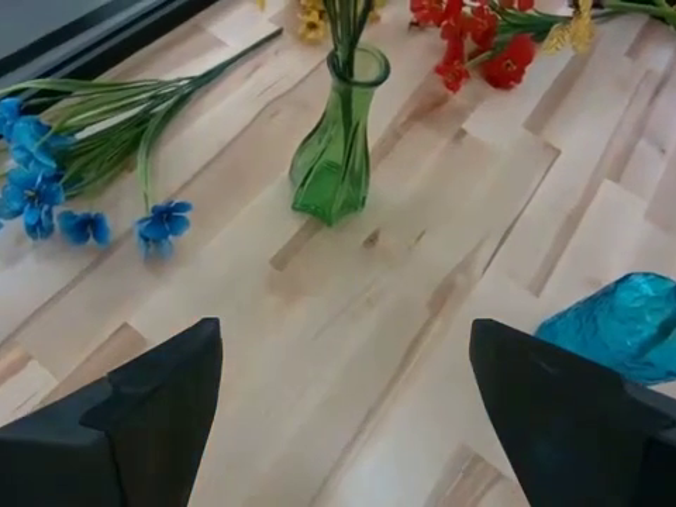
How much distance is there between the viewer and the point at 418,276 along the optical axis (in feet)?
1.153

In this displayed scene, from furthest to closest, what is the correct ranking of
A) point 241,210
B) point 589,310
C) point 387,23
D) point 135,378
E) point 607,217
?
point 387,23, point 607,217, point 241,210, point 589,310, point 135,378

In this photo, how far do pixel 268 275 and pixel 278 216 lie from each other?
0.051 meters

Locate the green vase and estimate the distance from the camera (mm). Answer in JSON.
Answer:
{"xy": [334, 141], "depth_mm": 307}

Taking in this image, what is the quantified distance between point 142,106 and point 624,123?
0.458m

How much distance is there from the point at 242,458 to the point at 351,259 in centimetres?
15.7

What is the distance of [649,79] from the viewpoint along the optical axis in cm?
51.1

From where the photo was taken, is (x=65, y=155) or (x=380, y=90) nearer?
(x=65, y=155)

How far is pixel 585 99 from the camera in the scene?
18.82 inches

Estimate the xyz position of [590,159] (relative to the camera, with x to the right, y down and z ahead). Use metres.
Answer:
(0.235, -0.087, 0.440)

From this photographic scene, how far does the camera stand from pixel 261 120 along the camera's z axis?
1.296ft

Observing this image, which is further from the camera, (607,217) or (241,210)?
(607,217)

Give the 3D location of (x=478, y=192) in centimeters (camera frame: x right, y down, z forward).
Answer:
(11.9, -5.2, 39.9)

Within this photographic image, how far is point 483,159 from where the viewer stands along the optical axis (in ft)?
1.368

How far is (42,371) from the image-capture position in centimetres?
27.4

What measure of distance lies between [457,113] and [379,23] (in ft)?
0.446

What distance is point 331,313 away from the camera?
0.326m

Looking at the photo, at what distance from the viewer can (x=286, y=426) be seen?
0.286 m
